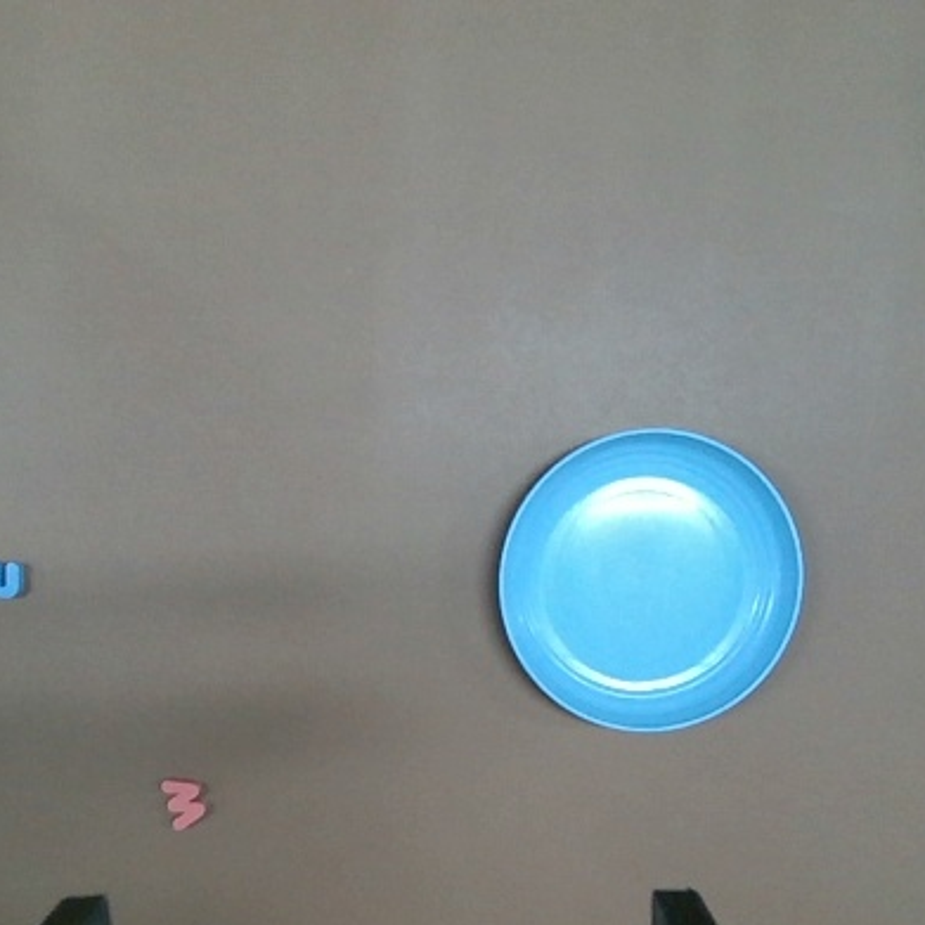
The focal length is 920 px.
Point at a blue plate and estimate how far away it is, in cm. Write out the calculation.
Pixel: (654, 554)
Endpoints: (500, 579), (803, 579)
Apparent size = 803 - 500 = 303 px
Real size ~ 19.6 cm
Distance from the camera = focal length * real size / apparent size = 920 * 19.6 / 303 = 59.5 cm
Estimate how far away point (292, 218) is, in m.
0.583
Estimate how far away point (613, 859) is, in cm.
63.6
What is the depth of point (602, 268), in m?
0.589
